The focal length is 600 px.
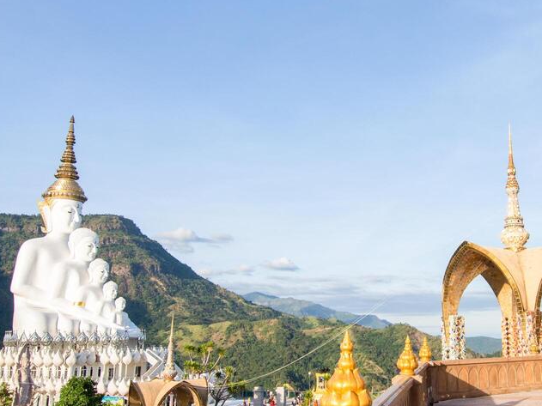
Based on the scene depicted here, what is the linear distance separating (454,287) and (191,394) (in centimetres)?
1691

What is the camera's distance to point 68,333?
4711cm

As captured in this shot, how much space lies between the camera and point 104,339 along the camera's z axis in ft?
150

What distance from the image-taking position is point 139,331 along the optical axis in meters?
49.3

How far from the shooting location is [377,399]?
565cm

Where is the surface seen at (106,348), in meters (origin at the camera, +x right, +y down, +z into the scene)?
(-10.96, 10.33, 45.18)

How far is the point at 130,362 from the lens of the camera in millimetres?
45100

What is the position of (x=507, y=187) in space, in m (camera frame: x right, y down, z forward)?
(8.98, -0.60, 21.41)

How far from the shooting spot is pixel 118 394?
4270 centimetres

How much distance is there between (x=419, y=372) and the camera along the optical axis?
9793 mm

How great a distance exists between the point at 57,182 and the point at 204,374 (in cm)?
2020

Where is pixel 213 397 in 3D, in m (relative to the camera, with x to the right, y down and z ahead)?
(-3.85, 14.48, 45.76)

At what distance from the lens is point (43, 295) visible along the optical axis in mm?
48507

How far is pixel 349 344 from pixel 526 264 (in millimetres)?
17255

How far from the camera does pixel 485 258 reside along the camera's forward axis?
64.7 feet

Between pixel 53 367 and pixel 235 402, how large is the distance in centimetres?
3113

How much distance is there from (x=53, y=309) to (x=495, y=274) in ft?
119
